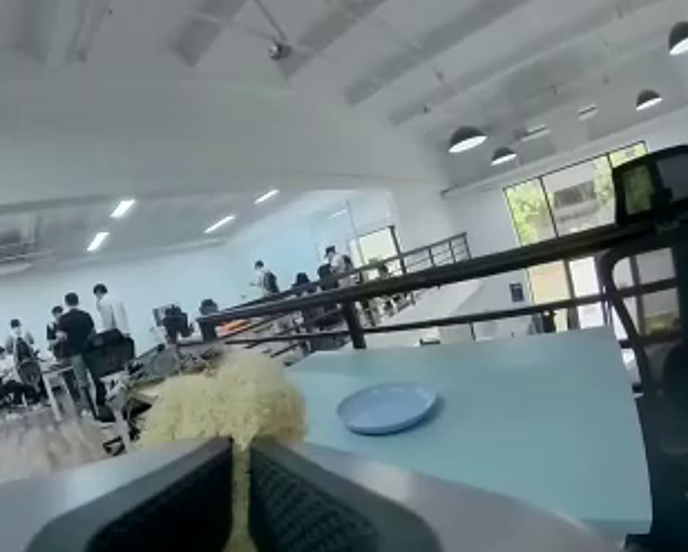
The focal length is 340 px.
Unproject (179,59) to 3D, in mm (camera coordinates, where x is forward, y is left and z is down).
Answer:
(2838, 1586, -2314)

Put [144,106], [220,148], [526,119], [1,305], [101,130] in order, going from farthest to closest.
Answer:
[526,119] → [1,305] → [220,148] → [144,106] → [101,130]

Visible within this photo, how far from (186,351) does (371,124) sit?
5.429m

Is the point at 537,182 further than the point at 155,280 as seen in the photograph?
Yes

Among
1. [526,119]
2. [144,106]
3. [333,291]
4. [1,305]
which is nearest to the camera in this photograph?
[333,291]

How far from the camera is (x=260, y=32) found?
229.6 cm

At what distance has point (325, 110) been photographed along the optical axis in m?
4.914

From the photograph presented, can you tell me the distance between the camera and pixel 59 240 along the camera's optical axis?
423.4 cm

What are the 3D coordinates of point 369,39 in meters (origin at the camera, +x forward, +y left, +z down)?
(3.956, -0.494, -3.057)

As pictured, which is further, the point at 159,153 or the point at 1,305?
the point at 1,305

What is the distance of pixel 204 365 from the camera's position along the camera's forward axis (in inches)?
70.39

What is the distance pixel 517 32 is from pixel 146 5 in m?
5.066

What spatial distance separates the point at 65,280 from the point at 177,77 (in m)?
4.243

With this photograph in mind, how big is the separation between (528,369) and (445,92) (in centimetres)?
608.6

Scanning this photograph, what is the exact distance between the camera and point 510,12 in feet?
12.494

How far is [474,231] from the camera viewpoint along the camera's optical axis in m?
7.198

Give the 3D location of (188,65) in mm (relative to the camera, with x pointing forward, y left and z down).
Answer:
(2906, 1508, -2251)

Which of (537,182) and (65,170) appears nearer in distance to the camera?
(65,170)

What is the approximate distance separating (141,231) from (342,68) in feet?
13.404

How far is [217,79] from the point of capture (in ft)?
10.558

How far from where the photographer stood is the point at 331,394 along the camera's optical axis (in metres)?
1.055

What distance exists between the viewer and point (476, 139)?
4.474 meters

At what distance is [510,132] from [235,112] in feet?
18.913
